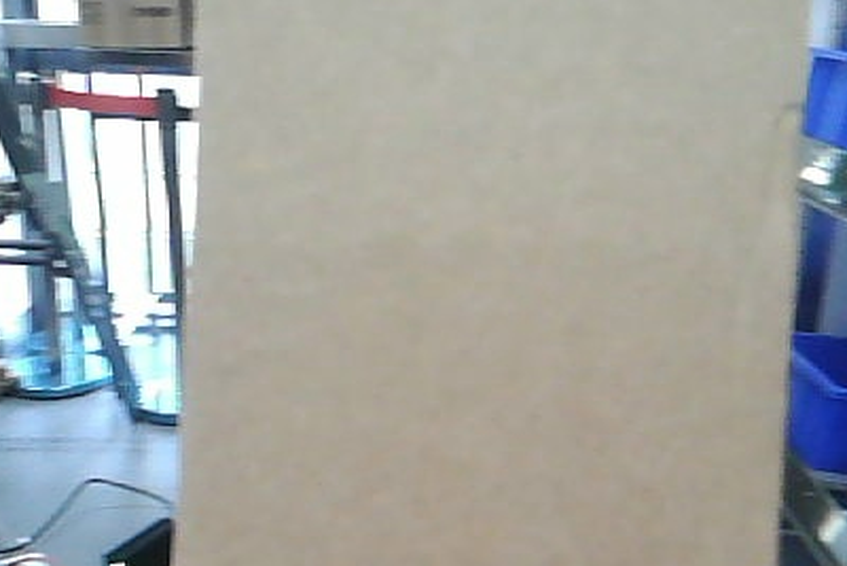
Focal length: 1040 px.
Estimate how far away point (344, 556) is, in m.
0.08
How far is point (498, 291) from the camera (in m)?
0.08
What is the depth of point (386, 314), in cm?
8.1
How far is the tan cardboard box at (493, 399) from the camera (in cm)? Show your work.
Physical size: about 4.6 cm
Edges: (188, 386), (784, 413)
Size in pixels = sqrt((784 - 188)^2 + (413 - 386)^2) = 597 px
Depth = focal length * physical size / size in pixels = 1040 * 4.6 / 597 = 8.0 cm
